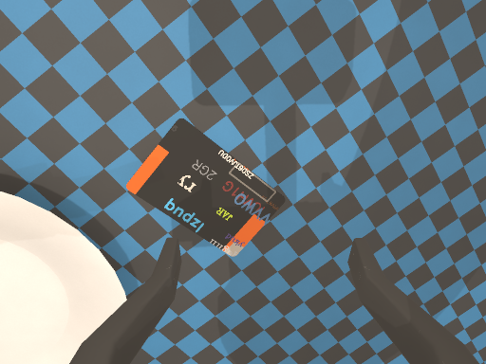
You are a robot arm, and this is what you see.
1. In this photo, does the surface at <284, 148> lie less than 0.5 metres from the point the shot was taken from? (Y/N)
Y
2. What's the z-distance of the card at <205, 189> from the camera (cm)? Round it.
21
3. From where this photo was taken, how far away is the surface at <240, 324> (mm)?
259
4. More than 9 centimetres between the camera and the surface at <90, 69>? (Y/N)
Y
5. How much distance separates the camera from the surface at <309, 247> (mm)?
245
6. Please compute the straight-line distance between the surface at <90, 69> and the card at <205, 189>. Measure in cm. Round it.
9
